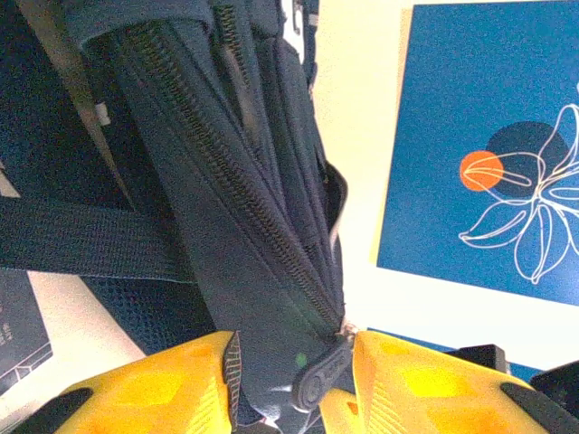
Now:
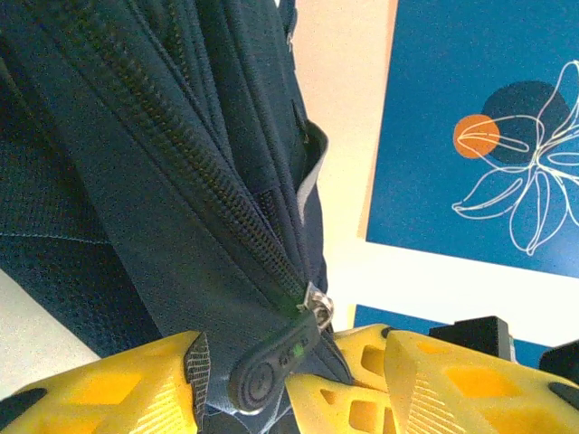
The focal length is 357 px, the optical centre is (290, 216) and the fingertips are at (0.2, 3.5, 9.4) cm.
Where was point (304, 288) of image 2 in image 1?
[339, 319]
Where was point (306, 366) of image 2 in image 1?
[338, 382]
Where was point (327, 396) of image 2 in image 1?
[353, 407]
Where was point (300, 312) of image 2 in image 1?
[338, 338]
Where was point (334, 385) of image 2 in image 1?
[355, 399]
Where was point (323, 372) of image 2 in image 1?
[349, 387]
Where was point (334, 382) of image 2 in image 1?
[354, 395]
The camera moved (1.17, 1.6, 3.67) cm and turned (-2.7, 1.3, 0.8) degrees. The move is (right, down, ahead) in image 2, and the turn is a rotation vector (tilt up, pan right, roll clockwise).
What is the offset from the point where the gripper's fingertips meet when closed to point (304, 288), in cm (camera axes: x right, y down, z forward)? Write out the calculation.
Same point in image 1: (339, 319)
Lens distortion: small
Without the rotation = (339, 319) rotated by (2.7, -1.3, -0.8) degrees = (332, 300)
Shift in x = 332 - 304 = 28 px
Pixels from centre = 332 - 290 = 42 px
Depth = (focal length * move right - pixels from centre * move ahead) / shift = (357 * 1.17 - 42 * 3.67) / 28 = (417.69 - 154.14) / 28 = 263.55 / 28 = 9.4 cm
Right of the camera = (x - centre x) * depth / focal length = (304 - 290) * 9.4 / 357 = 0.4 cm
Down from the camera = (y - centre y) * depth / focal length = (288 - 216) * 9.4 / 357 = 1.9 cm
Offset = (right, down, depth) - fingertips = (0.4, 1.9, 9.4) - (0.2, 3.5, 9.4) = (0.2, -1.6, 0.0) cm
Between the fingers? maybe
